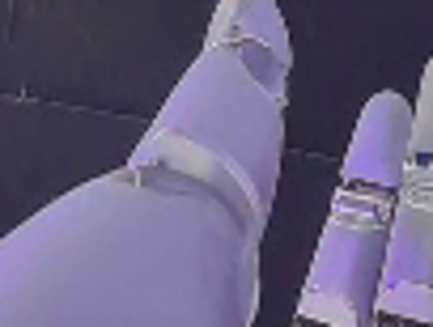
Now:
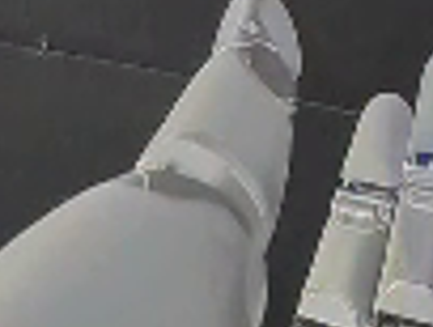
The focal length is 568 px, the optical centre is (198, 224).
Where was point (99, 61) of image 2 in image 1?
[77, 110]
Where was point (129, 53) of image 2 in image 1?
[106, 101]
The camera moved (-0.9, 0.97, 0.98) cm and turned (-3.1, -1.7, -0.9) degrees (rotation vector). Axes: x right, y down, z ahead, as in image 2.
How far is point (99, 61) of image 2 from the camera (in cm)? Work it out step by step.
Same point in image 1: (77, 110)
Lens distortion: too large to triangulate
Depth ≈ 89.3 cm
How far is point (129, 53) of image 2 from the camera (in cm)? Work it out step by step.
Same point in image 1: (106, 101)
Lens distortion: too large to triangulate
Depth ≈ 87.7 cm
